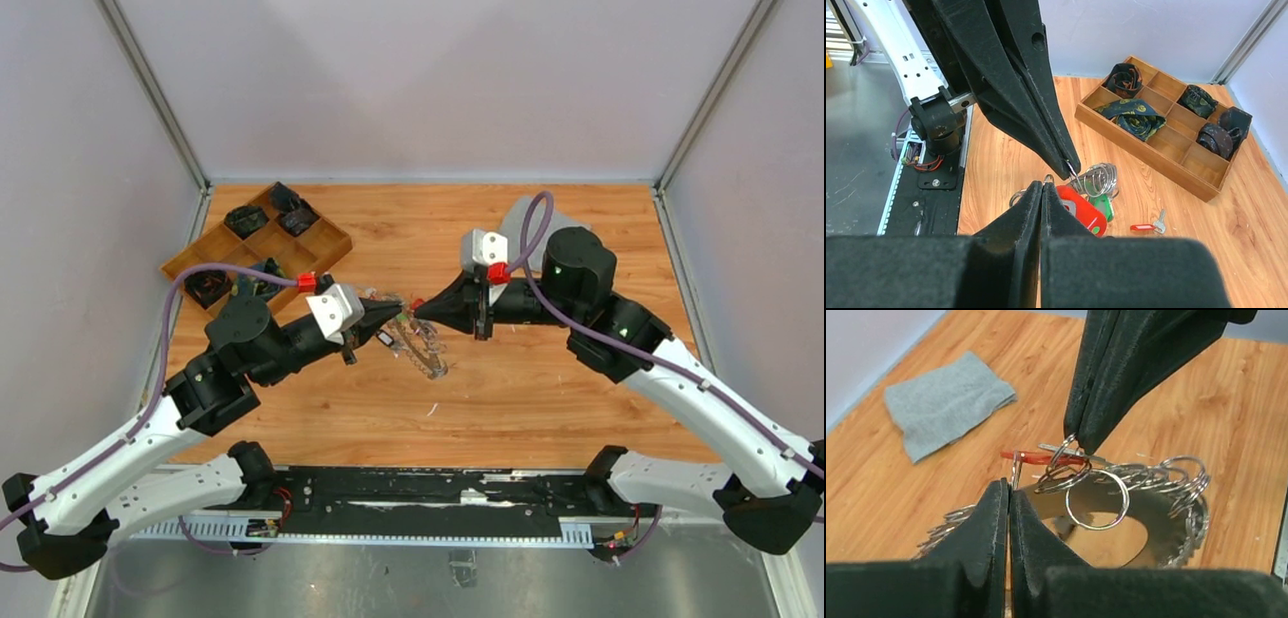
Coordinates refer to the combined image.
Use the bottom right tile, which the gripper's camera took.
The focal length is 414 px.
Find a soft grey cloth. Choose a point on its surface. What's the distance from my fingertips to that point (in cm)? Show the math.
Where the fingertips would meet: pixel (1008, 495), depth: about 14.9 cm
Soft grey cloth: pixel (947, 403), depth: about 70.0 cm
Forward = object depth - fingertip depth = 70.0 - 14.9 = 55.1 cm
Right of the fingertips: about -10.8 cm
Down from the fingertips: about -8.7 cm
Distance = sqrt(forward^2 + right^2 + down^2) = sqrt(55.1^2 + (-10.8)^2 + (-8.7)^2) = 56.8 cm
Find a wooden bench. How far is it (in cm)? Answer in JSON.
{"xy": [1225, 398], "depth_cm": 61.2}
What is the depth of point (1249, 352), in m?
0.66
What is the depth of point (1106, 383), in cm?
12.7
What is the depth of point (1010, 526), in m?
0.10
